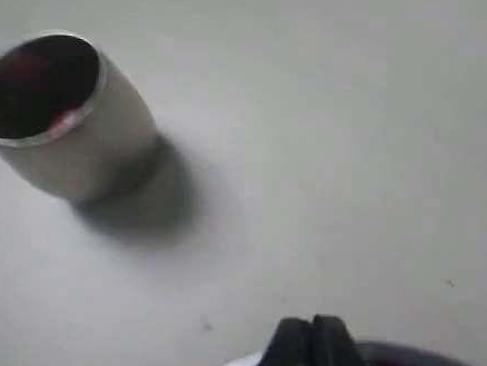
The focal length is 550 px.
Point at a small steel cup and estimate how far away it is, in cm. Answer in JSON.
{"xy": [52, 105], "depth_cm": 30.0}
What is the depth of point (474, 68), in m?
0.321
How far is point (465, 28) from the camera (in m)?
0.335
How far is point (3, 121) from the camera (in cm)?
27.2
